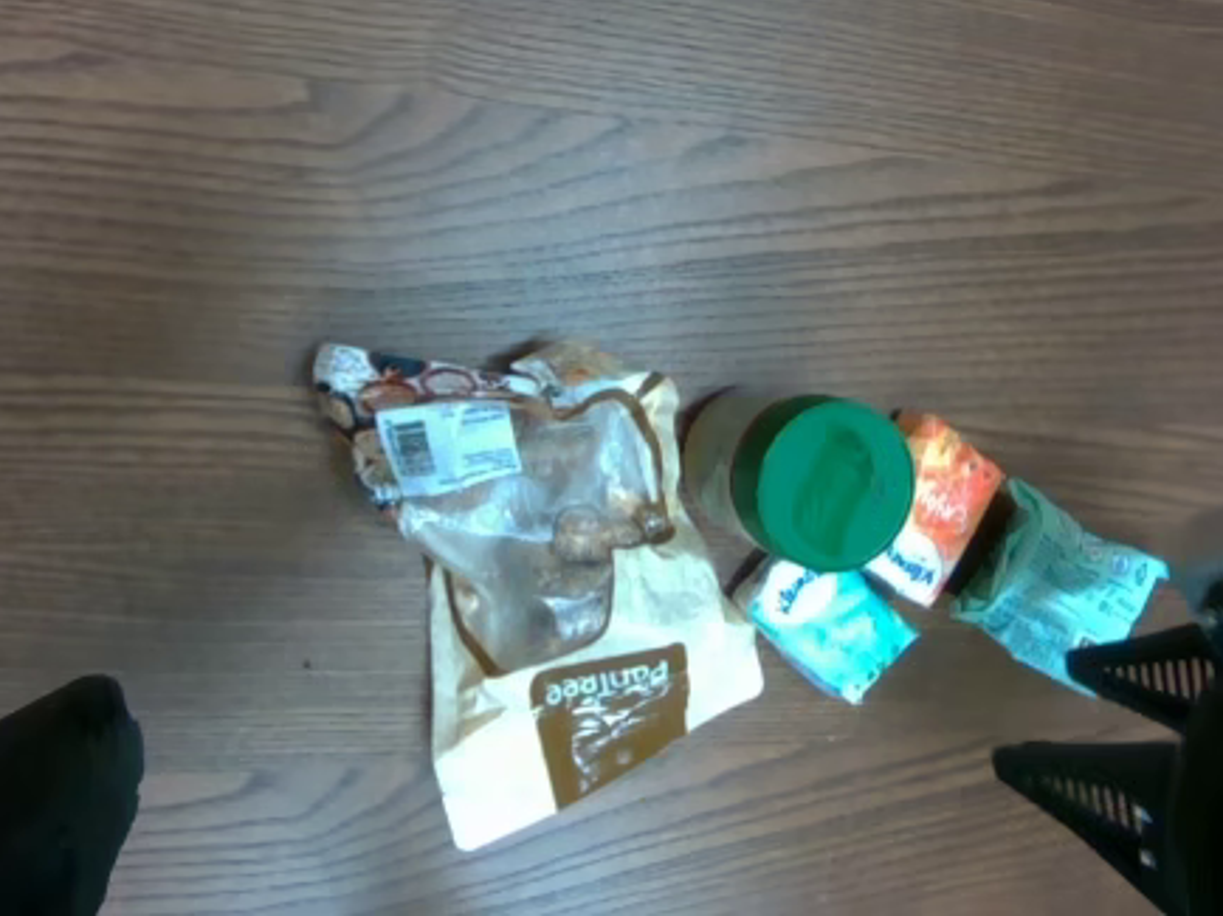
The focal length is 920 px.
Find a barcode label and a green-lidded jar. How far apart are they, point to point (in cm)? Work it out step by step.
Barcode label: pixel (446, 438), depth ≈ 34.6 cm
Green-lidded jar: pixel (798, 463), depth ≈ 33.7 cm
Offset across the image ≈ 13.1 cm
Depth offset = 34.6 − 33.7 = 0.9 cm
Distance = √(offset across the image² + depth offset²) = √(13.1² + 0.9²) = 13.1 cm
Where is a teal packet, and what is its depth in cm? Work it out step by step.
Position in the image: (1055, 596)
Opposite edges: (1014, 655), (1086, 531)
Apparent size = √((1086 − 1014)² + (655 − 531)²) = 143 px
Actual size ≈ 6.9 cm
Depth = focal length × actual size / apparent size = 920 × 6.9 / 143 = 44.4 cm
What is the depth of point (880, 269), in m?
0.43
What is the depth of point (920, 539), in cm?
41.3
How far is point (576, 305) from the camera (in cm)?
39.7
